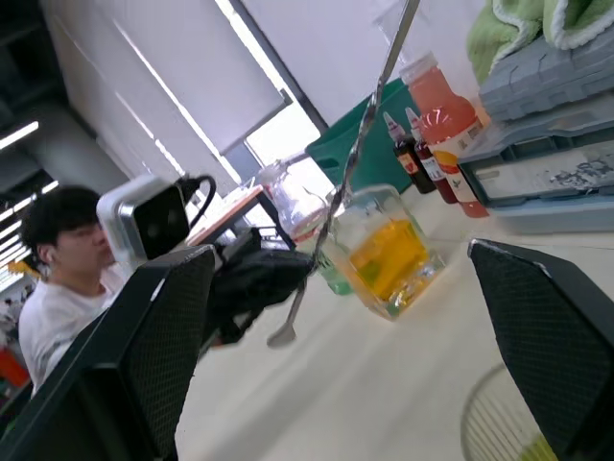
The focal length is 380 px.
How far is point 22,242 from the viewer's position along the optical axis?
0.946 metres

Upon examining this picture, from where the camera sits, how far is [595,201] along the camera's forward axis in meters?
0.301

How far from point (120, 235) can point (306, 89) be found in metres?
1.276

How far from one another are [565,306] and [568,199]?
1.046 ft

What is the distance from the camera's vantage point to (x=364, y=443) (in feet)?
0.934

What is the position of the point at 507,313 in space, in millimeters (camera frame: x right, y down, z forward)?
(46, 19, 85)

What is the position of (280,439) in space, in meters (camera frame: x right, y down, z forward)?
(-0.024, 0.191, 0.340)

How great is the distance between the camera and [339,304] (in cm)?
48.1

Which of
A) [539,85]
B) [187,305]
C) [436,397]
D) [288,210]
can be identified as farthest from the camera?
[288,210]

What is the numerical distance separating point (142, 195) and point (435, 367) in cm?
25.5

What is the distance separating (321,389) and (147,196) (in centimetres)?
24.9

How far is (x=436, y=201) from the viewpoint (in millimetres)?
559

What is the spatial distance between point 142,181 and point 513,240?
34.5cm

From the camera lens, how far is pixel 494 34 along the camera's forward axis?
0.401 metres

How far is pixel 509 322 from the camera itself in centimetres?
8.5

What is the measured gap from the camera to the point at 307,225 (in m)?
0.462

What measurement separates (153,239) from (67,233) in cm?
87.0

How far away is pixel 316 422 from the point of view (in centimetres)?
33.3

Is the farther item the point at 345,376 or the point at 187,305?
the point at 345,376

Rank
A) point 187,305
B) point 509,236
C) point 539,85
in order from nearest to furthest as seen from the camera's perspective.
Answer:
1. point 187,305
2. point 539,85
3. point 509,236

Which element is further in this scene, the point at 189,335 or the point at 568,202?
the point at 568,202

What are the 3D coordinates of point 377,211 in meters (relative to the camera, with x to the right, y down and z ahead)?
(0.071, -0.017, 0.383)

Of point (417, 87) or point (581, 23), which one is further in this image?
point (417, 87)
